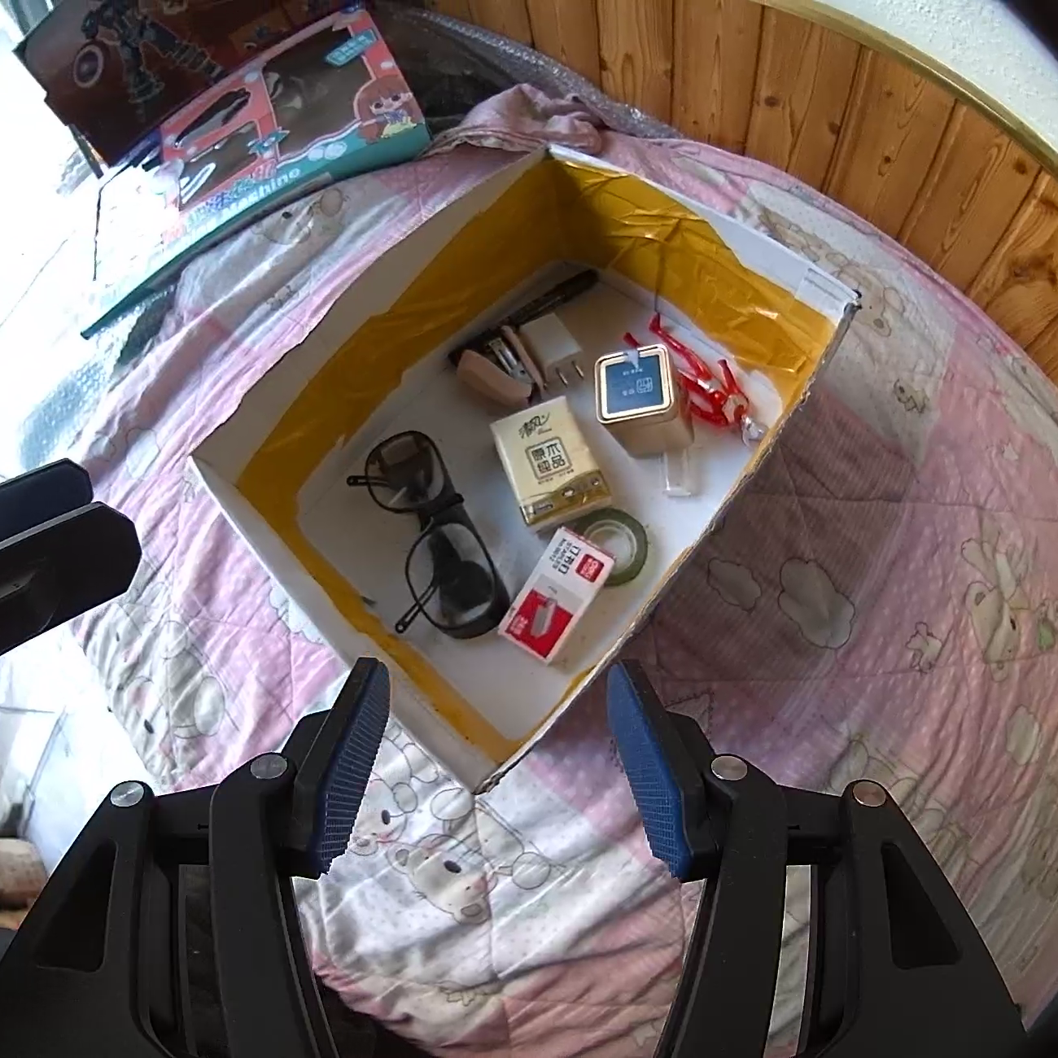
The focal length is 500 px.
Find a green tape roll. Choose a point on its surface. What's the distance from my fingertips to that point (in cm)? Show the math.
Where the fingertips would meet: at (497, 677), depth: about 12.9 cm
Green tape roll: at (610, 526), depth: about 30.1 cm
Forward = object depth - fingertip depth = 30.1 - 12.9 = 17.2 cm
Right of the fingertips: about 7.1 cm
Down from the fingertips: about -4.4 cm
Straight-line distance = sqrt(forward^2 + right^2 + down^2) = sqrt(17.2^2 + 7.1^2 + (-4.4)^2) = 19.1 cm
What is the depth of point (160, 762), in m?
0.309
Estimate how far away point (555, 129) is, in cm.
39.5
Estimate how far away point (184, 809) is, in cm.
6.5
